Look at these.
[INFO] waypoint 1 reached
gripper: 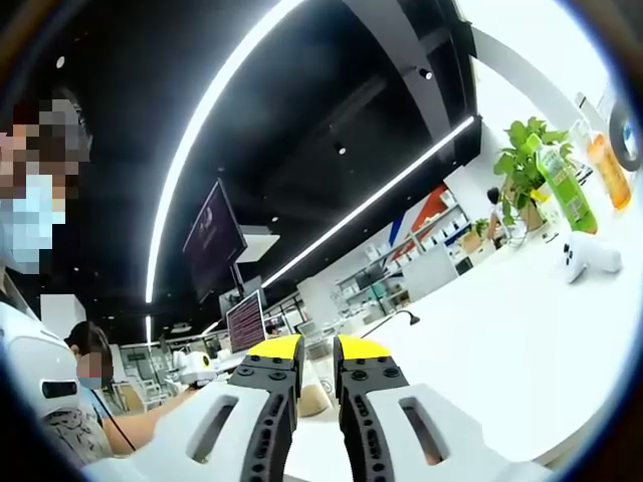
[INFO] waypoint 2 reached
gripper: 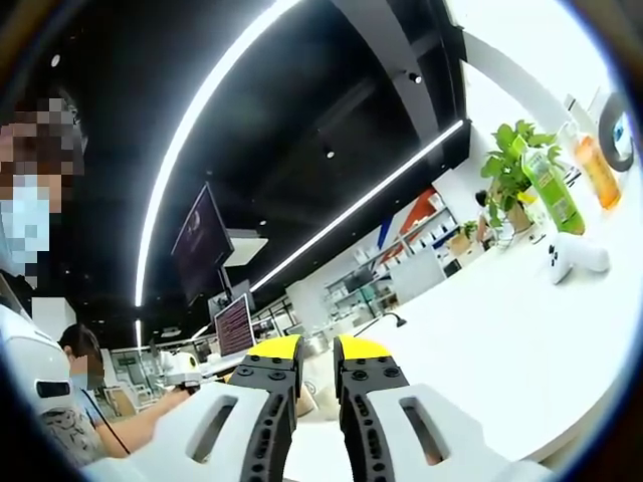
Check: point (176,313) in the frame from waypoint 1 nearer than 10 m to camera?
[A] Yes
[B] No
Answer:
[A] Yes
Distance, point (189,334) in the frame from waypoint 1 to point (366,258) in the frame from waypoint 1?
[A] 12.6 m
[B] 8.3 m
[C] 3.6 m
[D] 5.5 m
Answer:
[D] 5.5 m
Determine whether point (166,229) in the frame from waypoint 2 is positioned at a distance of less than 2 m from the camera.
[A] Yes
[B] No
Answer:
[B] No
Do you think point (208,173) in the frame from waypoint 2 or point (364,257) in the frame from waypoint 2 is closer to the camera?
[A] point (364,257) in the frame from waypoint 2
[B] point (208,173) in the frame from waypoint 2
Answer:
[B] point (208,173) in the frame from waypoint 2
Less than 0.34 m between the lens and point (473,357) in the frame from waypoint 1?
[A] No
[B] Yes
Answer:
[B] Yes
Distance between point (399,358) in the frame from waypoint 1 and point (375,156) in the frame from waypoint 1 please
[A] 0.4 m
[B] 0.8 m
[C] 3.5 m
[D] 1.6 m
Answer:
[C] 3.5 m
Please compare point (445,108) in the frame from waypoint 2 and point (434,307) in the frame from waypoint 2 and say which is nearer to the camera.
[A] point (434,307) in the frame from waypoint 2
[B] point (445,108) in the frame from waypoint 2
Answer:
[A] point (434,307) in the frame from waypoint 2
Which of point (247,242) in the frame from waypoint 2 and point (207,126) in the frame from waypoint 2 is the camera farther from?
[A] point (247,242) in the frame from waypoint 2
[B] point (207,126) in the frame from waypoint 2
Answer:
[A] point (247,242) in the frame from waypoint 2
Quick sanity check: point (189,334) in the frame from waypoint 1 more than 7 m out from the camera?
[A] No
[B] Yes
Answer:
[A] No
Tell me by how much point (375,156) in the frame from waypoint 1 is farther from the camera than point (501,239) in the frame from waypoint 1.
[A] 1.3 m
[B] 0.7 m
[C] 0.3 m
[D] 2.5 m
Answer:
[A] 1.3 m
